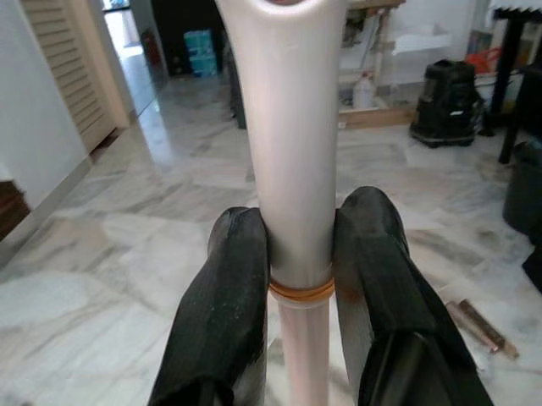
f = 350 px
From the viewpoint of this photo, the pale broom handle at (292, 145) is 7.5 cm away.
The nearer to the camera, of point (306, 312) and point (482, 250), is point (306, 312).
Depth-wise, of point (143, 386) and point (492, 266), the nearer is point (143, 386).
